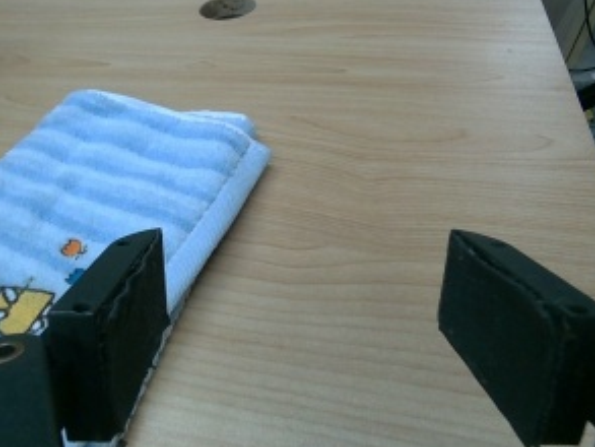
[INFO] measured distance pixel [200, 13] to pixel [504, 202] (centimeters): 29.4
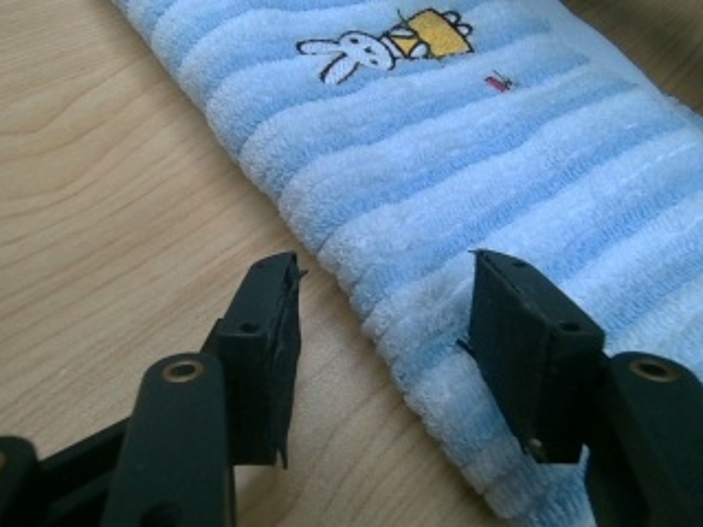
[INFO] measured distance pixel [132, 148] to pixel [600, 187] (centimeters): 13.2
